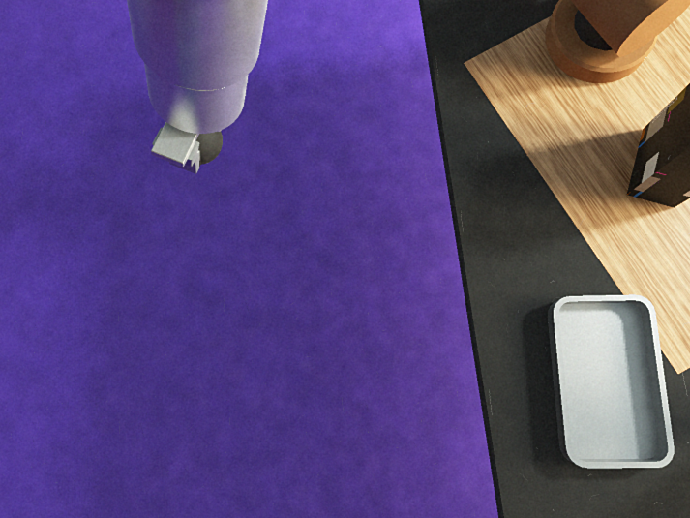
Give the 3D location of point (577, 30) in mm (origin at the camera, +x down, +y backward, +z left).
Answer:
(-303, -692, -309)

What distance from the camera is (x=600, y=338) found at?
2.089 ft

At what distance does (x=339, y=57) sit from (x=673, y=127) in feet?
3.400

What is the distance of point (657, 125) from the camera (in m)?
0.643

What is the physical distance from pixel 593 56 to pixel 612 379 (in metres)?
0.415

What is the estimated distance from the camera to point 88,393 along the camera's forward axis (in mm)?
1308

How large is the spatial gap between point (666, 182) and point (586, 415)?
292 millimetres

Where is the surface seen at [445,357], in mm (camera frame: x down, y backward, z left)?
(239, -1258, -243)

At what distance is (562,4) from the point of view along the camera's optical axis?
705 millimetres

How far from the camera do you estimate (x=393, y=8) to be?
58.33 inches

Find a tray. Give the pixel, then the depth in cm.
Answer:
[609,382], 62.4 cm

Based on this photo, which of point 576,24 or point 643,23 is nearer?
point 643,23

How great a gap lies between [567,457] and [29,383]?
128.0 centimetres

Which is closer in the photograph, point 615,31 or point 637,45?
point 615,31

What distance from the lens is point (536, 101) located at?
71.5 centimetres

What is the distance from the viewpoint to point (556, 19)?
701 mm

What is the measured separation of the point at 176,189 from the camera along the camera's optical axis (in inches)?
55.57

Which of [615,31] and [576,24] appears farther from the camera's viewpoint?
[576,24]
